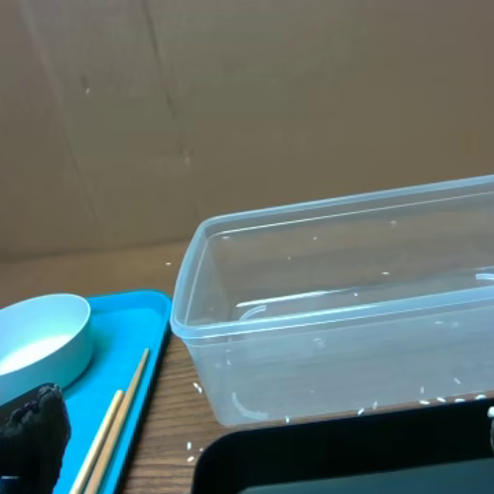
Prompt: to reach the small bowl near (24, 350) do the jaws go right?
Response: No.

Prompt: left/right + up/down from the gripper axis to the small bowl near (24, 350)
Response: 258 millimeters left, 210 millimeters down.

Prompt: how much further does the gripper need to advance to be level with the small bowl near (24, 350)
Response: Around 289 millimeters.

